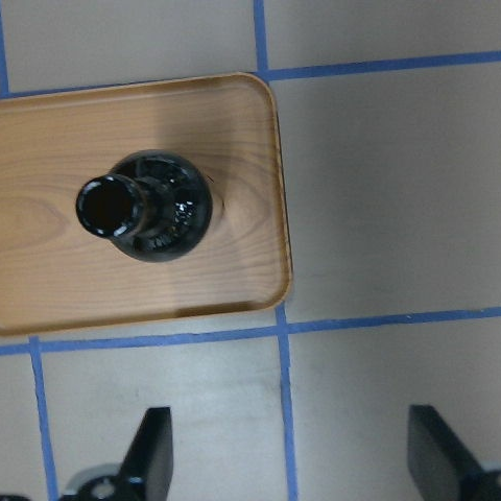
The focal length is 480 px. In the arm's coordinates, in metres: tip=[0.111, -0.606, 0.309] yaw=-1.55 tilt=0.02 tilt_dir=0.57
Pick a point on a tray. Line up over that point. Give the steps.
Tray: at (227, 136)
Going straight down, the gripper lands at: (267, 284)
Offset right in the picture ≈ -0.037 m
Offset up in the picture ≈ 0.141 m
Picture right, in the arm's axes = (cos(yaw), sin(yaw)) = (cos(-1.55), sin(-1.55)) = (0.021, -1.000)
Picture up, in the arm's axes = (-sin(yaw), cos(yaw)) = (1.000, 0.021)
Move = offset right × picture right + offset up × picture up = -0.037 × (0.021, -1.000) + 0.141 × (1.000, 0.021) = (0.140, 0.040) m
New position = tip + move = (0.111, -0.606) + (0.140, 0.040) = (0.251, -0.566) m
Length of the move = √(0.140² + 0.040²) = 0.146 m
Lined up to begin with (within 0.02 m)? 0.146 ≥ 0.02, so no
